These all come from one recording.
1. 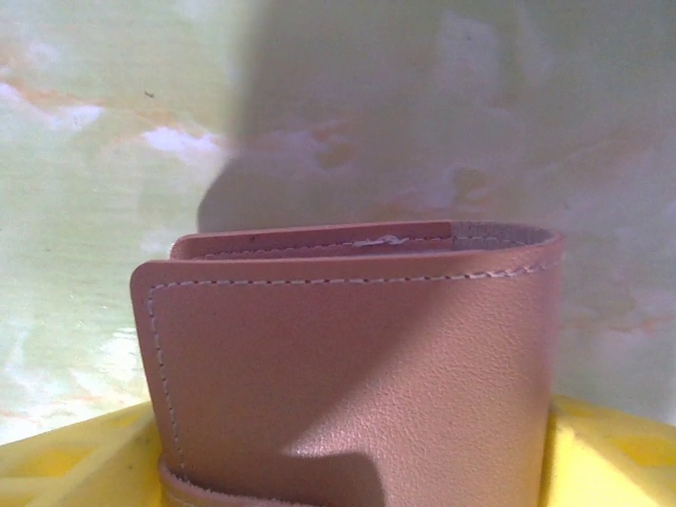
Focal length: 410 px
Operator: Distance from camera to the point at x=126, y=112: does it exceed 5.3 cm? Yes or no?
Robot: yes
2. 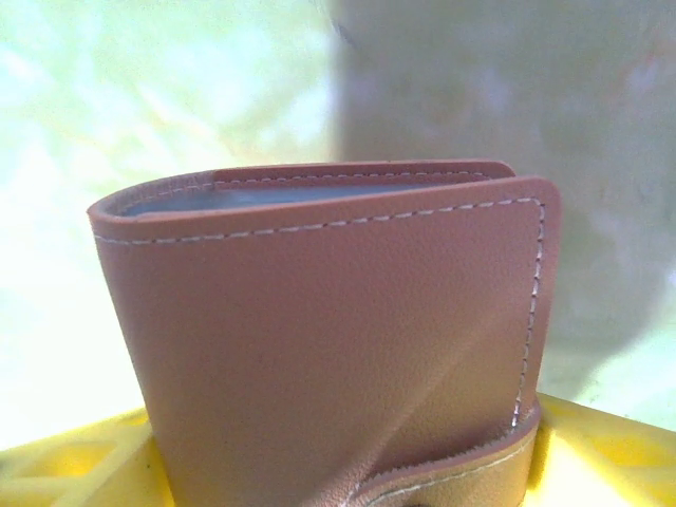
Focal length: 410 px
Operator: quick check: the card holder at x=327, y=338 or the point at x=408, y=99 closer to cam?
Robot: I'd say the card holder at x=327, y=338.
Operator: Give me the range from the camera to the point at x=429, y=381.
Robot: Roughly 6.3 cm from the viewpoint.
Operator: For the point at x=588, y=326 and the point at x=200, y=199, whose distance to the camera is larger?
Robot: The point at x=588, y=326, it's more distant.
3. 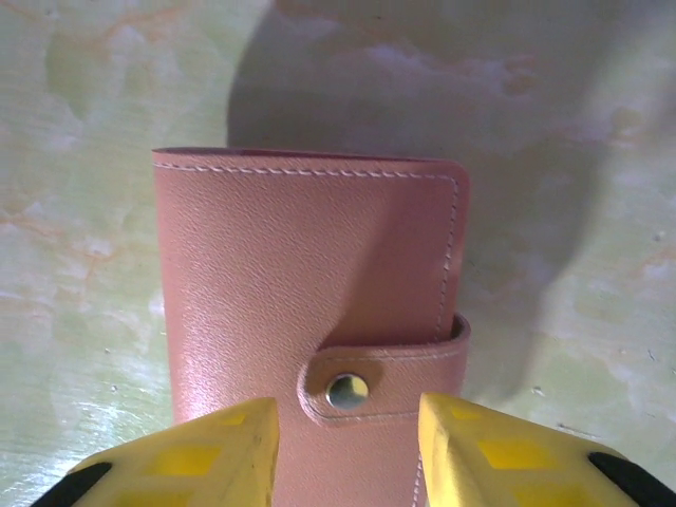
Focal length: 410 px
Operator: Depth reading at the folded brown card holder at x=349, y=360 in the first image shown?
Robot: That's 6.2 cm.
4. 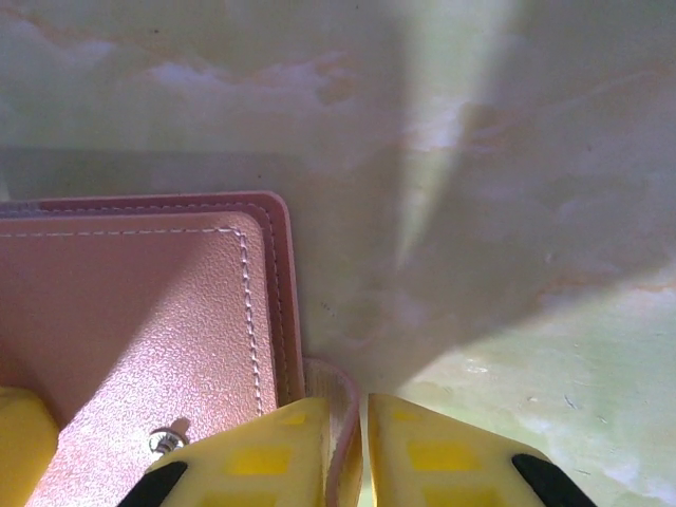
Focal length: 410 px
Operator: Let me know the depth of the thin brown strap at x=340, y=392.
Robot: 9.9 cm.
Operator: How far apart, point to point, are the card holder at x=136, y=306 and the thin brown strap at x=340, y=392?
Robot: 5.0 cm
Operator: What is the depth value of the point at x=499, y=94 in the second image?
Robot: Its depth is about 9.0 cm.
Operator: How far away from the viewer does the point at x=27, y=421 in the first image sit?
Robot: About 9.8 cm from the camera.
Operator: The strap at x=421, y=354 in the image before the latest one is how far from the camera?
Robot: Approximately 9.8 cm.
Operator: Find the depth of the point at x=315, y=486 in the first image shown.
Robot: Estimated at 6.7 cm.
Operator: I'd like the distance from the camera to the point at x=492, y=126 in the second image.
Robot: It's 9.3 cm away.
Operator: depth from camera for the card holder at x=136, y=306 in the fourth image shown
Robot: 8.2 cm, roughly.
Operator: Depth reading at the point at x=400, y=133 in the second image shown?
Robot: Somewhere near 9.4 cm.
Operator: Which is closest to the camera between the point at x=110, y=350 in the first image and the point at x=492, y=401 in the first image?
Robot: The point at x=492, y=401 in the first image is closer.
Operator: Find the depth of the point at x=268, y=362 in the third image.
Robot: The depth is 9.8 cm.
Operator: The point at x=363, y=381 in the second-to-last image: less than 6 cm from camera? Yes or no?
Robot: no
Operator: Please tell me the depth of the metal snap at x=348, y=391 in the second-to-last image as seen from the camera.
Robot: That's 9.7 cm.
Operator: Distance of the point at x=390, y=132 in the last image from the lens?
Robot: 8.3 cm, roughly.
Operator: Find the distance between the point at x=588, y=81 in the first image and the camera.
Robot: About 8.2 cm.
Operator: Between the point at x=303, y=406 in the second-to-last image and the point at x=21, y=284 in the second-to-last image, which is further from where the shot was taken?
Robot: The point at x=21, y=284 in the second-to-last image lies farther out.
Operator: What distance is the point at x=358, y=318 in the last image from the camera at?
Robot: Around 9.6 cm.
